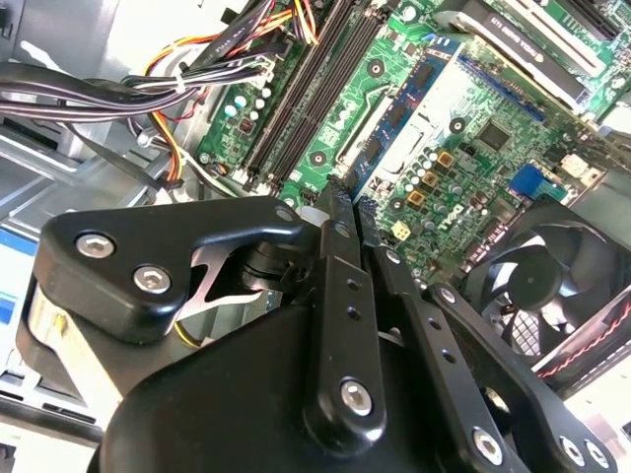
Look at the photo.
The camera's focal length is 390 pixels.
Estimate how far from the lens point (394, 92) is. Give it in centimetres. 27.2 cm
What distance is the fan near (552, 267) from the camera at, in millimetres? 229 mm
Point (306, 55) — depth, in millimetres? 255 mm
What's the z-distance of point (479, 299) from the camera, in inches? 10.8 in
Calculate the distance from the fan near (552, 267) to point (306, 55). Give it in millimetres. 202 mm
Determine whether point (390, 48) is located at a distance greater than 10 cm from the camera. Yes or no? yes
